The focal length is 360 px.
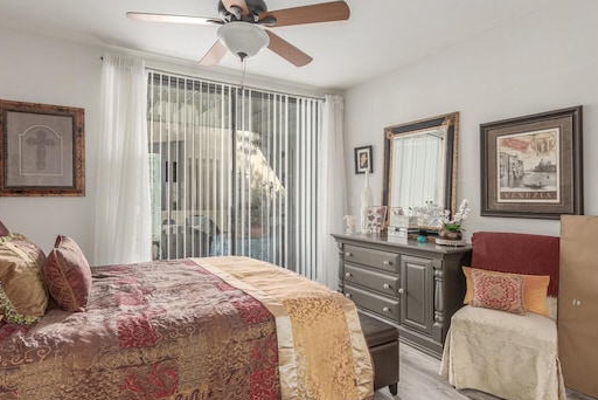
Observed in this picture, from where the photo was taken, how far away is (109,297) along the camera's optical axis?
193cm

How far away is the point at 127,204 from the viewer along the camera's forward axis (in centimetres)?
331

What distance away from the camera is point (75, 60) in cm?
324

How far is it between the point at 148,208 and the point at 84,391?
7.48 feet

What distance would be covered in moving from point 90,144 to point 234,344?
264 cm

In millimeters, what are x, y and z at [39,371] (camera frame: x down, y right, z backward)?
(627, -953, -1312)

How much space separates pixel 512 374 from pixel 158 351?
2.09 meters

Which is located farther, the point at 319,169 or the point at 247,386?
the point at 319,169

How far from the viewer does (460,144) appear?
3400 millimetres

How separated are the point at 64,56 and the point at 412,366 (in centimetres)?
393

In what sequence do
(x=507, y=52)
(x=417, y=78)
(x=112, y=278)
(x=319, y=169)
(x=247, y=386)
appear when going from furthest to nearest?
1. (x=319, y=169)
2. (x=417, y=78)
3. (x=507, y=52)
4. (x=112, y=278)
5. (x=247, y=386)

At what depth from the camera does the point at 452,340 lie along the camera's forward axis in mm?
2524

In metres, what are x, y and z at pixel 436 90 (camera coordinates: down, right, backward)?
(-1.07, 1.34, -3.59)

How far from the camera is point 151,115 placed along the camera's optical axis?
11.6 feet

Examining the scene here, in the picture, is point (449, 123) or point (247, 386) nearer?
point (247, 386)

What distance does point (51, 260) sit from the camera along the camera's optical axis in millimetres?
1686

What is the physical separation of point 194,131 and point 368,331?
104 inches

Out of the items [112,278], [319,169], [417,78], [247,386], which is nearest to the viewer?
[247,386]

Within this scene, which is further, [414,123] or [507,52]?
[414,123]

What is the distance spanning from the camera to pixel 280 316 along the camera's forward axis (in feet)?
5.92

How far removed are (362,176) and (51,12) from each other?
3.46 meters

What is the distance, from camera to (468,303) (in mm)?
2743

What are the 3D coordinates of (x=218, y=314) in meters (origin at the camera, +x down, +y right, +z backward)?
(0.54, -0.38, -1.71)
